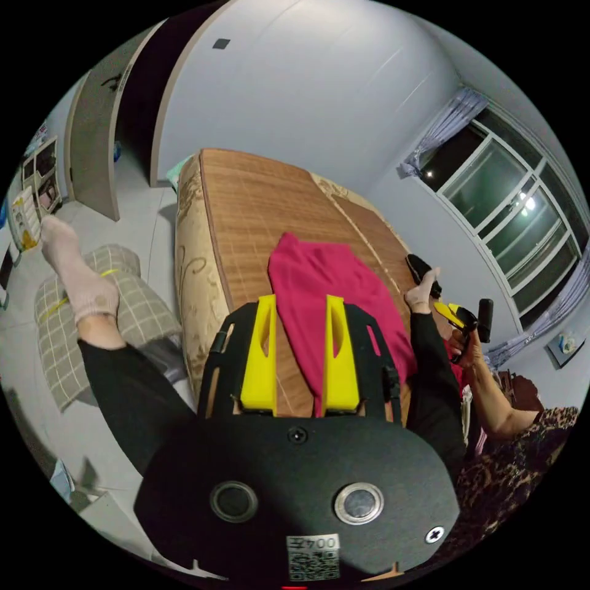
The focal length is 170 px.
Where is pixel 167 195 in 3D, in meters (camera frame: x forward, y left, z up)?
(1.750, 1.823, 1.467)

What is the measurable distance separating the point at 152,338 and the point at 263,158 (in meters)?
1.81

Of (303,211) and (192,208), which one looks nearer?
(192,208)

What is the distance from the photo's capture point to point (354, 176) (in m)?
2.92

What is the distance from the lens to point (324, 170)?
2.62m

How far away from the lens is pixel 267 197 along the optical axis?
3.476 feet

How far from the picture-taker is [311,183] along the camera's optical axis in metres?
1.62

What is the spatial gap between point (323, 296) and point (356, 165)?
11.209 feet

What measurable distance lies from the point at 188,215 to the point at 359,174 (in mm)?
3567

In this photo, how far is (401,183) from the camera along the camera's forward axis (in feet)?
9.41

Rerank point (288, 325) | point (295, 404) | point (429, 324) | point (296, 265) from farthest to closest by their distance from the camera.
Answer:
point (429, 324)
point (296, 265)
point (288, 325)
point (295, 404)

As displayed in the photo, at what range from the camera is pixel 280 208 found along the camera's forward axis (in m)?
1.06

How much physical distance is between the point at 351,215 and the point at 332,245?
859 mm

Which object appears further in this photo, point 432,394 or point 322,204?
point 322,204

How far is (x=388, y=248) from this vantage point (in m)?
1.65

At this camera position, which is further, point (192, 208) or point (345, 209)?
point (345, 209)

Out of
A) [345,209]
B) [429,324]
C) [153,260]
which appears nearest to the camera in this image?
[429,324]

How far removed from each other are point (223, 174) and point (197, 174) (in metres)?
0.19

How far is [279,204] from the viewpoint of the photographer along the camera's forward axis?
1084 millimetres

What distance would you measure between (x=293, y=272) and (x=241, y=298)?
0.841ft

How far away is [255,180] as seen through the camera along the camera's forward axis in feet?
3.72

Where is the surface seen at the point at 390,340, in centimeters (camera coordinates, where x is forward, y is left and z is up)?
(88.6, -53.0, -22.5)

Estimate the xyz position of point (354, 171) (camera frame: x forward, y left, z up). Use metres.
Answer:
(2.806, -1.159, 2.583)
